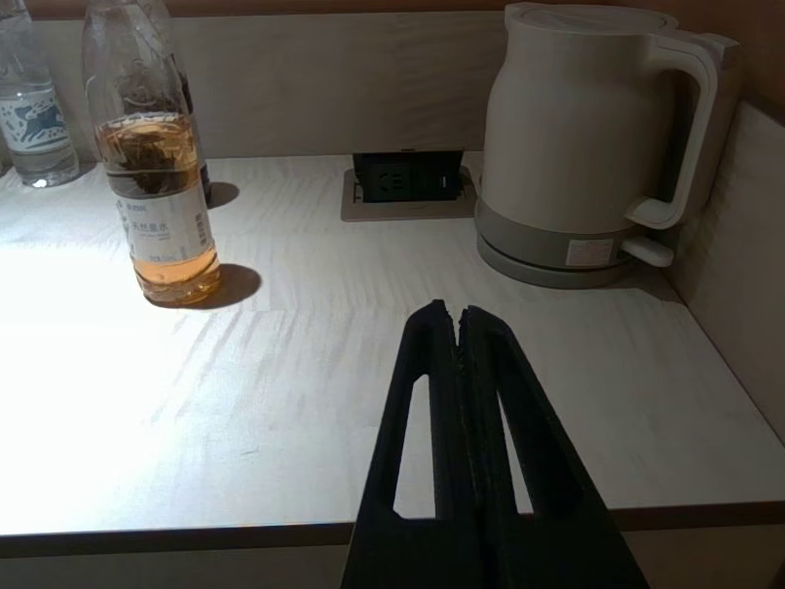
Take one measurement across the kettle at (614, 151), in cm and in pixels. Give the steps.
Real span ≈ 16.7 cm
Endpoints: (486, 127), (715, 170)
Apparent span = √((715 - 486)² + (170 - 127)²) = 233 px
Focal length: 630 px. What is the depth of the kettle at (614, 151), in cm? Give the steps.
Depth = focal length · real span / apparent span = 630 · 16.7 / 233 = 45.2 cm
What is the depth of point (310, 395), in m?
0.407
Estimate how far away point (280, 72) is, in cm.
68.0
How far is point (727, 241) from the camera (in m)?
0.418
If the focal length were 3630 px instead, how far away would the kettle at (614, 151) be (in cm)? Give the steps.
Depth = focal length · real span / apparent span = 3630 · 16.7 / 233 = 260.2 cm
